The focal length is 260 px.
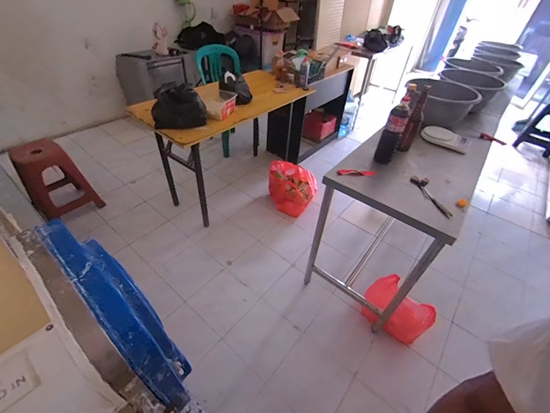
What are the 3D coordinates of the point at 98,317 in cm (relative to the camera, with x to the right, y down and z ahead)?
(-21.8, 13.7, 32.3)

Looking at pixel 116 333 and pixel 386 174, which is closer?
pixel 116 333

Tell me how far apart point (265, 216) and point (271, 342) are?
1006mm

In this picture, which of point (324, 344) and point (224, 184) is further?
point (224, 184)

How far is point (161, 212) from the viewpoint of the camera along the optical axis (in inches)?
80.94

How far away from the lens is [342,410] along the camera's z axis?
1.143 m

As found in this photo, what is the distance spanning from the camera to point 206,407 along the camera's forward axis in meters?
1.036

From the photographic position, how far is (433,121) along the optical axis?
4.660 ft

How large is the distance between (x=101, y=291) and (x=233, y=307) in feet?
3.822

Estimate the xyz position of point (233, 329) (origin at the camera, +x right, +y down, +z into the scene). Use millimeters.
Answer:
(-212, 620, 1324)

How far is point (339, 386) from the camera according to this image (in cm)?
120.8

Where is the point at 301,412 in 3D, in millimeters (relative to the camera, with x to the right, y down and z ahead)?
(114, 882, 1126)

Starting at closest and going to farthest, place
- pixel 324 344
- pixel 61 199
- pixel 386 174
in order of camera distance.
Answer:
1. pixel 386 174
2. pixel 324 344
3. pixel 61 199

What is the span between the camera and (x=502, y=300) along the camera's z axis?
162.2 cm

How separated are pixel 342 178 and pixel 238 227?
3.501 feet

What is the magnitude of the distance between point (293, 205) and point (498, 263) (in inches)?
57.63

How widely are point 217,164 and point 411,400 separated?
2.367 metres

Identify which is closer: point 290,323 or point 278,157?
point 290,323

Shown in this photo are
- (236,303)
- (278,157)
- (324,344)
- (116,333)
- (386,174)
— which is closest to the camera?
(116,333)

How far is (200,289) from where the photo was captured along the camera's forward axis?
4.822 ft

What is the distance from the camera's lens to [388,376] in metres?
1.228

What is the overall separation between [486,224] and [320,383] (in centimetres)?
184.5

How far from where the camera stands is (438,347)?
1.359m
